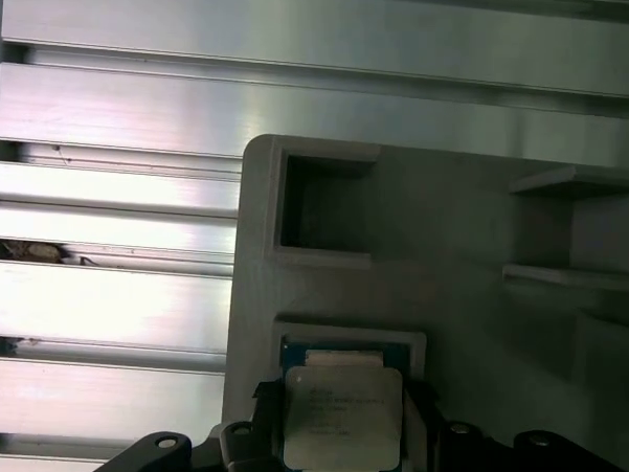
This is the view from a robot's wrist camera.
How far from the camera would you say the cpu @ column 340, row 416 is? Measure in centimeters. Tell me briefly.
About 14.2cm.
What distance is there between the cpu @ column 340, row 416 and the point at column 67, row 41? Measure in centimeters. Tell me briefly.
Close to 18.0cm.
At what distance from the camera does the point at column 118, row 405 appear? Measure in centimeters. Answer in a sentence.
It's about 17.0cm away.
